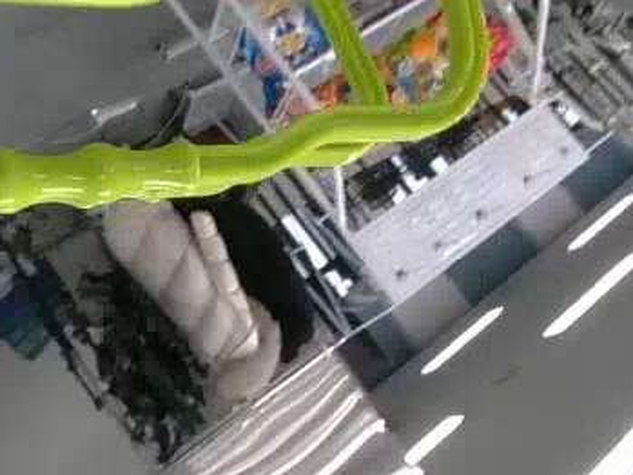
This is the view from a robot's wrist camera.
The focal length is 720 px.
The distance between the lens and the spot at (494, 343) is 7.6 m.
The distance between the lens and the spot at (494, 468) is 4.7 m.
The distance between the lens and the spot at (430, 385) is 7.8 m.
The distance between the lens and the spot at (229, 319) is 3.4 m.
